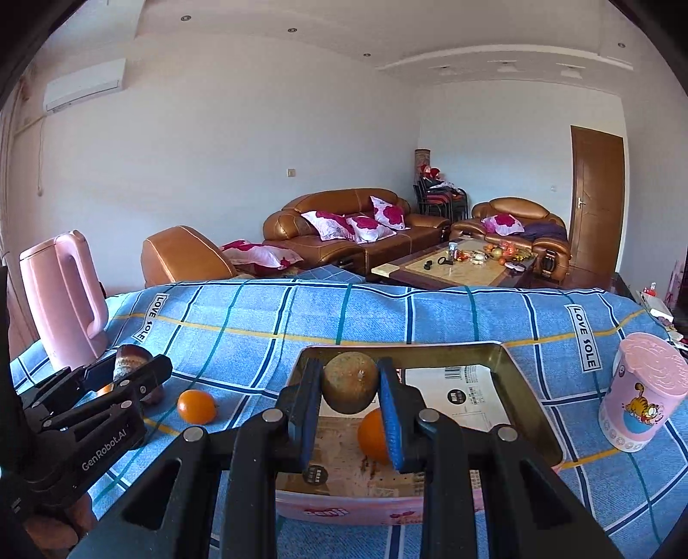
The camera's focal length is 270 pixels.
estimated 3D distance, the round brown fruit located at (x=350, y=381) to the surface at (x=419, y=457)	0.05 m
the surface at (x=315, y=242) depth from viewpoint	2.08 m
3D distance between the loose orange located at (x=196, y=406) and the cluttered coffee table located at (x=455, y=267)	1.56 m
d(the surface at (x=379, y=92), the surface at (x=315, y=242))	2.79 m
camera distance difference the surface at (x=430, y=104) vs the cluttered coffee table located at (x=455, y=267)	1.91 m
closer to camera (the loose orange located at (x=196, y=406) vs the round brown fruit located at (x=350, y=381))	The round brown fruit
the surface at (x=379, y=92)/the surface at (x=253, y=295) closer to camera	The surface at (x=253, y=295)
